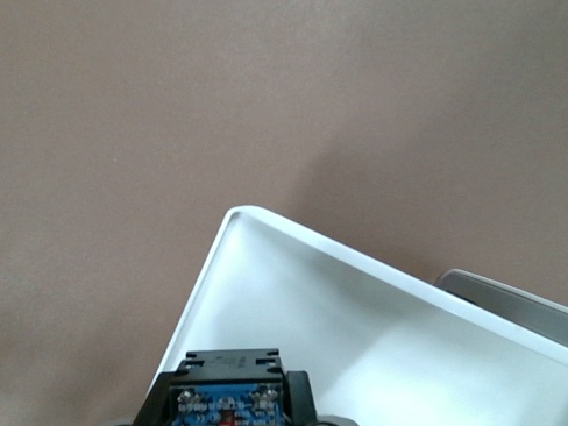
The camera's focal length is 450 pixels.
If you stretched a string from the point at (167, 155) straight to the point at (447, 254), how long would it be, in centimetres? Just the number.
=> 17.3
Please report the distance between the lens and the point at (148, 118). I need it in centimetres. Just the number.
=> 24.9
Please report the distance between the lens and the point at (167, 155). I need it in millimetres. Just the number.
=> 252
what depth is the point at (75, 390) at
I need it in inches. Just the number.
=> 10.0
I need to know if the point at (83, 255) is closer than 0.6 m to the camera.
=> Yes
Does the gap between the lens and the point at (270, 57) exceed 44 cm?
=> No
